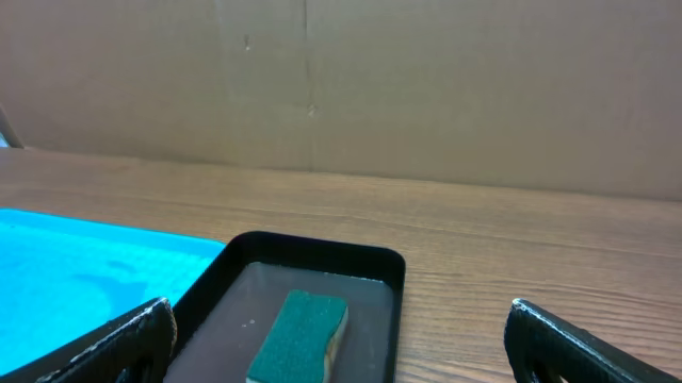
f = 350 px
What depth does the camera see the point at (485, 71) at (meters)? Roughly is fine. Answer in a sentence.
From the lens, the point at (485, 71) is about 0.52 m away.
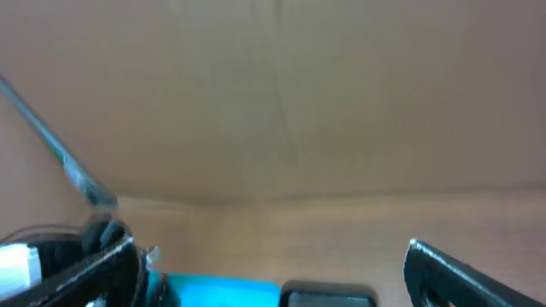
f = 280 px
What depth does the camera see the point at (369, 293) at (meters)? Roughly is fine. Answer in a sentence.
From the lens, the point at (369, 293) is about 0.57 m away.
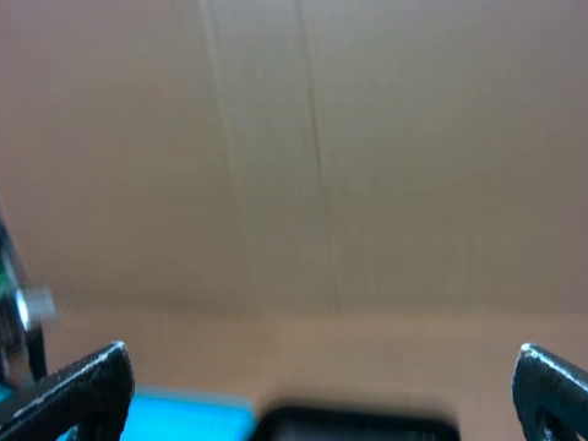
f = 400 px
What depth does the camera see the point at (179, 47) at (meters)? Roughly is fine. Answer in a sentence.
From the lens, the point at (179, 47) is about 0.62 m away.
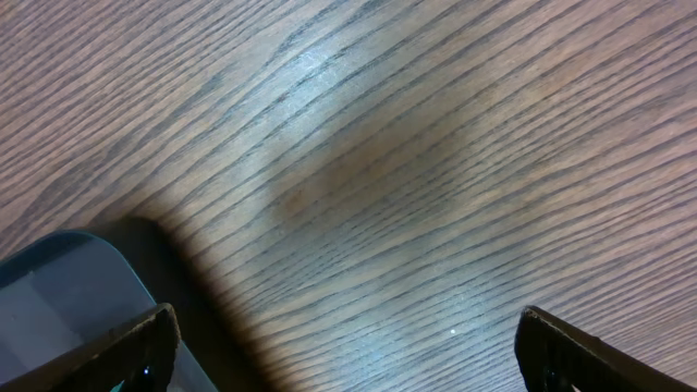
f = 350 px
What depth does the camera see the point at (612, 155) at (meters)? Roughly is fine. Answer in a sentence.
From the lens, the point at (612, 155) is about 0.18 m away.
